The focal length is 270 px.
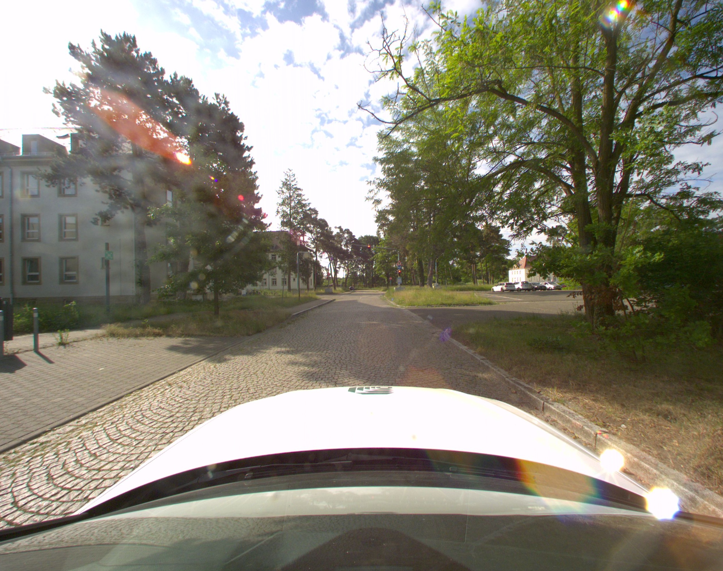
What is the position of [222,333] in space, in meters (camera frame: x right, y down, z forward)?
(-4.98, 1.71, 9.36)

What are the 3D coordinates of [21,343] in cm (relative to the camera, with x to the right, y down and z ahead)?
(-1008, 171, 790)

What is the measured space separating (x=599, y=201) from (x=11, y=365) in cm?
1305

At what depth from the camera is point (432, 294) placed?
20807 mm

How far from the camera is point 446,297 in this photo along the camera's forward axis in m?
20.1

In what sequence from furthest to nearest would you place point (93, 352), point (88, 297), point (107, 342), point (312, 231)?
1. point (312, 231)
2. point (88, 297)
3. point (107, 342)
4. point (93, 352)

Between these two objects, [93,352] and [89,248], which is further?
[89,248]

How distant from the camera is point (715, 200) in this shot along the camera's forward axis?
7.38m

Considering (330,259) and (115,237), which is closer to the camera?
(115,237)

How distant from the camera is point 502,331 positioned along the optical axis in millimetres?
6792

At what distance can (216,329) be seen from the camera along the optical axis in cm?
963

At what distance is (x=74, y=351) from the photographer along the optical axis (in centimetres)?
701

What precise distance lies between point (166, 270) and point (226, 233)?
741 inches

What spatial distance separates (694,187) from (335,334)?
34.1 ft

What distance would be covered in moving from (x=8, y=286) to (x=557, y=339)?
3666 centimetres

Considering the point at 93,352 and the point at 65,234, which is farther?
the point at 65,234

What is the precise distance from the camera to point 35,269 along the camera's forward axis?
22964 millimetres

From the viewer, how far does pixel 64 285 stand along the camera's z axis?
2180 cm

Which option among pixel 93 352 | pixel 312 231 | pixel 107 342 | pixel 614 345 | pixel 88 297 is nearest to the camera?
pixel 614 345

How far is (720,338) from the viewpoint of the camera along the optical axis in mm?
5514

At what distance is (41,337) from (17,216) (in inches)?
913

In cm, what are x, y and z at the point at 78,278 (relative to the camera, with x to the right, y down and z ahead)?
(-2808, -56, 2634)

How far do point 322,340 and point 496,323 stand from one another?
5239mm
